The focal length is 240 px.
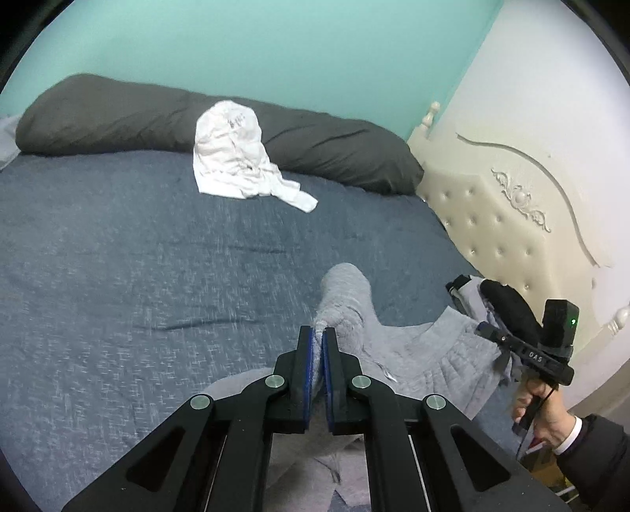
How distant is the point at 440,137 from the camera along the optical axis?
1000 mm

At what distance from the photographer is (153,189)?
0.452 metres

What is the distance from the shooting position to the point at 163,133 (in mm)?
520

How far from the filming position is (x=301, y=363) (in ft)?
0.263

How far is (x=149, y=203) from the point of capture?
420 millimetres

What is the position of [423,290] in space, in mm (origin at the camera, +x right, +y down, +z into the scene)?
(299, 67, 627)

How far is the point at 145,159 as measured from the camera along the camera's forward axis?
501 mm

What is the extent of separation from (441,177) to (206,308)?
3.731 ft

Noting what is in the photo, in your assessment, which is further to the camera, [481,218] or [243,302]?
[481,218]

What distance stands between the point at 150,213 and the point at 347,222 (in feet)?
1.773

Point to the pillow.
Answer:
(118, 114)

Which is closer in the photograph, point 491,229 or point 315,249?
point 315,249

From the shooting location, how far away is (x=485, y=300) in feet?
1.858

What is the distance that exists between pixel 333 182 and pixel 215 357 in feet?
2.512

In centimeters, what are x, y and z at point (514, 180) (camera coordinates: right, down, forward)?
(80.3, -34.6, 68.1)

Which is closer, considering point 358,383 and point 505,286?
point 358,383

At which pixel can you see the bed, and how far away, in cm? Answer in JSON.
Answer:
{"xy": [137, 256], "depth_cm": 33.2}

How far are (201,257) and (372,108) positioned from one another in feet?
3.473

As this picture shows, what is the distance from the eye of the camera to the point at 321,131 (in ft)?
2.569
